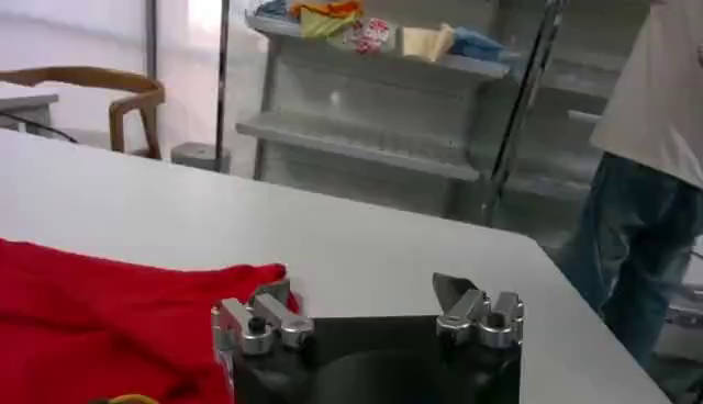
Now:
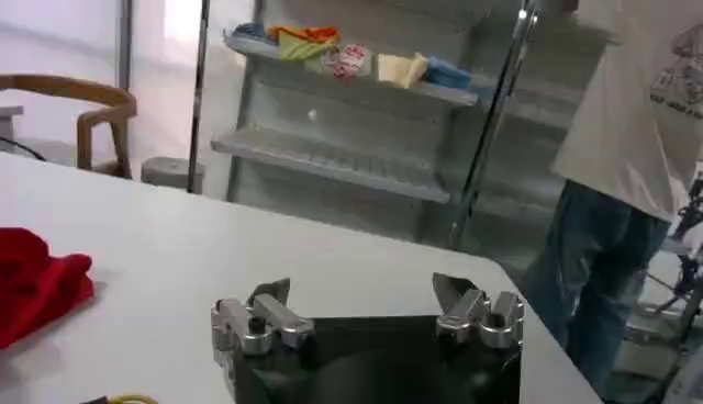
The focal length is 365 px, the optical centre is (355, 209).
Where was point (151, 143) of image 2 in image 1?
[179, 128]
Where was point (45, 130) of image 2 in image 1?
[81, 119]
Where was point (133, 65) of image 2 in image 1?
[160, 54]
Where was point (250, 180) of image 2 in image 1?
[276, 162]
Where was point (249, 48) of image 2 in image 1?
[271, 28]
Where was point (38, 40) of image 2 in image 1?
[71, 32]
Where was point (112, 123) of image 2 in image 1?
[142, 110]
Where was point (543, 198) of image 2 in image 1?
[579, 175]
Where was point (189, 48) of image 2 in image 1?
[212, 32]
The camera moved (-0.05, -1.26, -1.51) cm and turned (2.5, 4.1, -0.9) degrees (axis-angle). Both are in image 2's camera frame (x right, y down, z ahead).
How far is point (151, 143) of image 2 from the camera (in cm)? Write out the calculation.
In image 1: (179, 128)
Lens distortion: small
Without the rotation = (179, 128) rotated by (-2.5, -4.1, 0.9) degrees = (149, 139)
Shift in y = 139 - 143 = -4 px, too small to triangulate
Depth ≈ 192.8 cm
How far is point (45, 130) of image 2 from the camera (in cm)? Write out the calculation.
In image 1: (81, 119)
Lens distortion: small
Without the rotation = (81, 119) rotated by (-2.5, -4.1, 0.9) degrees = (42, 126)
Shift in y = 126 - 130 = -4 px, too small to triangulate
Depth ≈ 187.9 cm
